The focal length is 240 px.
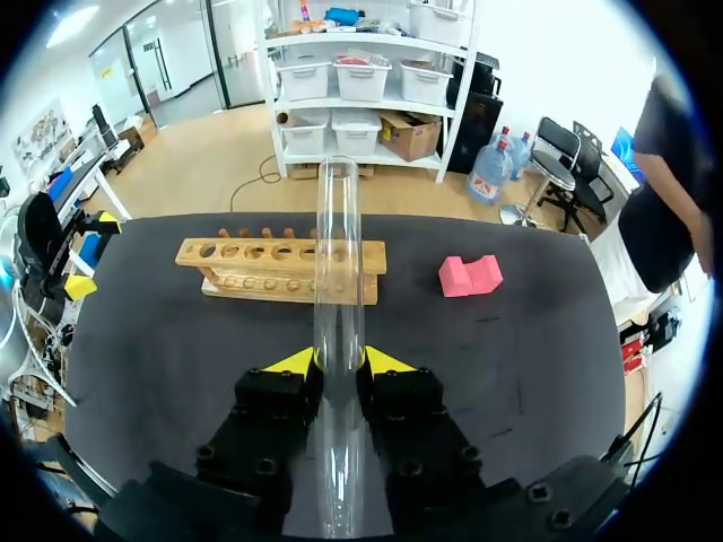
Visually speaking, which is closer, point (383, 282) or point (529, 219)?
point (383, 282)

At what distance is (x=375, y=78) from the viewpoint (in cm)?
96.6

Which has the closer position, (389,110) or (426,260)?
(426,260)

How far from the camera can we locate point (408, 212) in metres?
1.438

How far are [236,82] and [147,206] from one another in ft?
7.024

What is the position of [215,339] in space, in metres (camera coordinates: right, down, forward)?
(-0.170, 0.099, 0.264)

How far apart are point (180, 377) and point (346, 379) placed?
0.278 meters

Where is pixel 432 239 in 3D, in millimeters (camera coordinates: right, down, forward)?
(133, -36, 356)

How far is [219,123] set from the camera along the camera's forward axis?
232.8 centimetres

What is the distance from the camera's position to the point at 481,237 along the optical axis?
1.186 feet

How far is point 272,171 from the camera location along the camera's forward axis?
1.697 meters

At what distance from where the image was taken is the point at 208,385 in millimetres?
230

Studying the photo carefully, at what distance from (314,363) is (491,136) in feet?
6.331

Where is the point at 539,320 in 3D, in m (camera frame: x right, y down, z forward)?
(0.304, 0.091, 0.278)

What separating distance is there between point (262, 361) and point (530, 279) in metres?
0.425

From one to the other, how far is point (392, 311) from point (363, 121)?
1.412m

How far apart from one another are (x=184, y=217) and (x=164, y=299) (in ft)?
0.560

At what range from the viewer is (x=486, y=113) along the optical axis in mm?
1196

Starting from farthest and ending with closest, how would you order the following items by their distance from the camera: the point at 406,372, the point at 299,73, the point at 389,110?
the point at 389,110 > the point at 299,73 > the point at 406,372

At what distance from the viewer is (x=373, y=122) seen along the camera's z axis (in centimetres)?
131.7

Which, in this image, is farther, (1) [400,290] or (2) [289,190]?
(2) [289,190]

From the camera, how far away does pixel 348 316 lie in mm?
95

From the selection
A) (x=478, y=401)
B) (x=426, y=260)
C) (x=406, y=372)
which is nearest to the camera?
(x=406, y=372)
